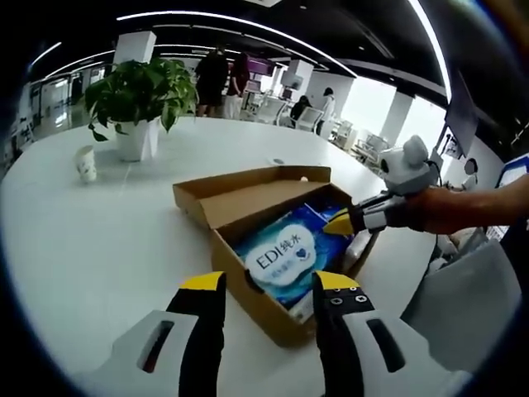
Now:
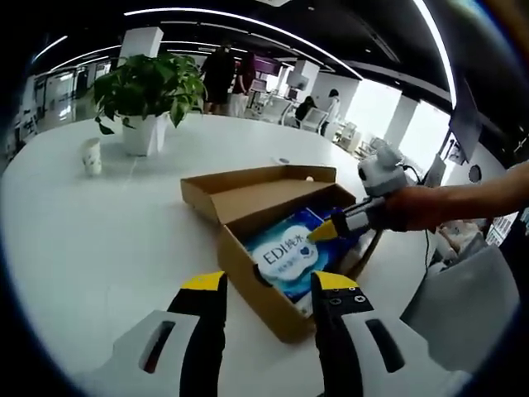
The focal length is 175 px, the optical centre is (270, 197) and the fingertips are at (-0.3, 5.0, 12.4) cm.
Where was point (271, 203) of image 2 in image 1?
[264, 205]
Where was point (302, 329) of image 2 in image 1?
[296, 335]
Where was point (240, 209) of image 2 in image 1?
[231, 213]
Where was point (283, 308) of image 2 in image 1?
[278, 315]
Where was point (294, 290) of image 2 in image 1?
[288, 296]
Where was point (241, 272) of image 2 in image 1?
[234, 277]
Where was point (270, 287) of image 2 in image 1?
[262, 293]
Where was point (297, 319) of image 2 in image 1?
[291, 326]
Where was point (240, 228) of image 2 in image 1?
[233, 232]
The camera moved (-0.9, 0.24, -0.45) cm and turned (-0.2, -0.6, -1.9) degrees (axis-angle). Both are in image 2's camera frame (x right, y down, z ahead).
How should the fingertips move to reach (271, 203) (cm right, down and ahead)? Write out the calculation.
Match in image 1: (264, 205)
Lens distortion: small
Corrected for the turn = (264, 205) rotated by (0.2, 0.6, 1.9) degrees = (266, 204)
Shift in x = 266 - 271 = -5 px, too small to triangulate
Estimated depth ≈ 27.7 cm
Right of the camera = (x - centre x) × depth / focal length = (271 - 270) × 27.7 / 175 = 0.2 cm
Down from the camera = (y - centre y) × depth / focal length = (203 - 197) × 27.7 / 175 = 0.9 cm
From the fingertips = (right, down, depth) - fingertips = (0.2, 0.9, 27.7) - (-0.3, 5.0, 12.4) = (0.5, -4.1, 15.3) cm
Is that point where the fingertips would close? no
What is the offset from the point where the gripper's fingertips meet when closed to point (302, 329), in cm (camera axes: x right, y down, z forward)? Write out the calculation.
Match in image 1: (296, 335)
Lens distortion: too large to triangulate
Estimated depth ≈ 13.6 cm
Right of the camera ≈ 3.1 cm
Down from the camera ≈ 13.2 cm
From the fingertips = (right, down, depth) - fingertips = (3.1, 13.2, 13.6) - (-0.3, 5.0, 12.4) = (3.4, 8.2, 1.2) cm
Is that point where the fingertips would close? no
